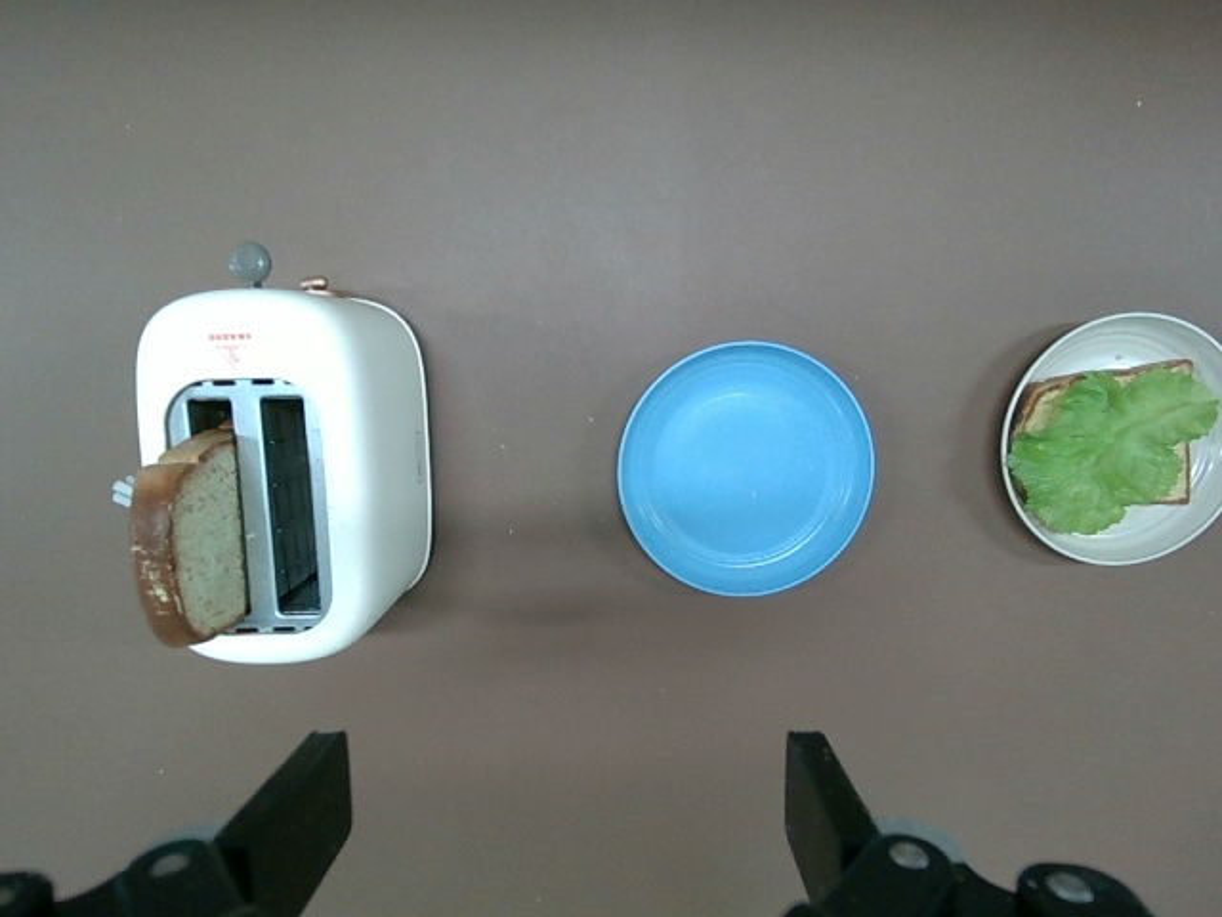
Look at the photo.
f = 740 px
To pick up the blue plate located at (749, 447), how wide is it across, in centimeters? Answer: Maybe 19.7 centimeters.
